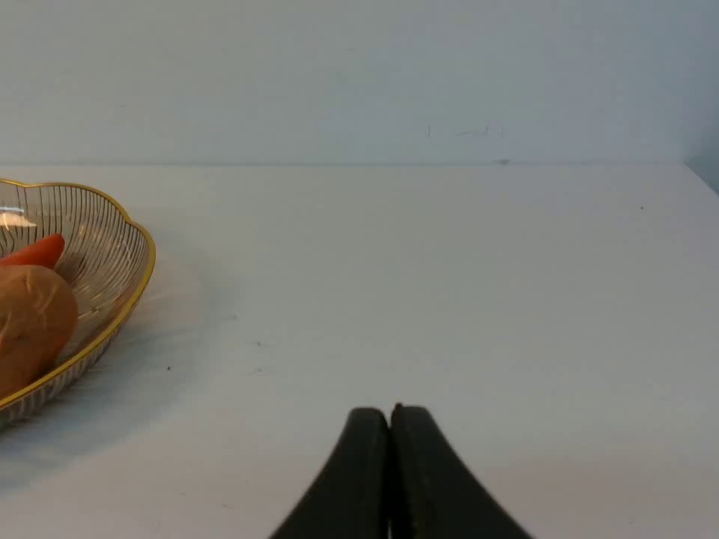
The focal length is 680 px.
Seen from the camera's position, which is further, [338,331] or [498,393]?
[338,331]

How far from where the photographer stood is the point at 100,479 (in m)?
0.302

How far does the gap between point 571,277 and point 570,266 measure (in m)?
0.012

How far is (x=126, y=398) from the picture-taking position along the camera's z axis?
13.50 inches

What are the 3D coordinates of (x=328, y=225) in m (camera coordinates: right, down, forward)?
(-0.022, -0.031, 0.487)

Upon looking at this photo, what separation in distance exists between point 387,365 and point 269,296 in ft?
0.310

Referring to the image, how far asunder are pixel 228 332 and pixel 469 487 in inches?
12.31

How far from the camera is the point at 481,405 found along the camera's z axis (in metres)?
0.334

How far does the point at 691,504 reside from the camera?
11.17 inches

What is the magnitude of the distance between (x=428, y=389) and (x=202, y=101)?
0.326m

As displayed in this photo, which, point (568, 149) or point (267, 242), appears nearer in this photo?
point (267, 242)

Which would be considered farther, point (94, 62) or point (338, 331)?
point (94, 62)

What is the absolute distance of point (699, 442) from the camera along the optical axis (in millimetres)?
313

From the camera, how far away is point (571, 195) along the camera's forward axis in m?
0.518

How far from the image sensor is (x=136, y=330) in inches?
15.31

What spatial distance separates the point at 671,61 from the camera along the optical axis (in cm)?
52.9

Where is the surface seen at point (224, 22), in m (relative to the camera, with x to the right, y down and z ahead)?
(-0.101, -0.185, 0.515)
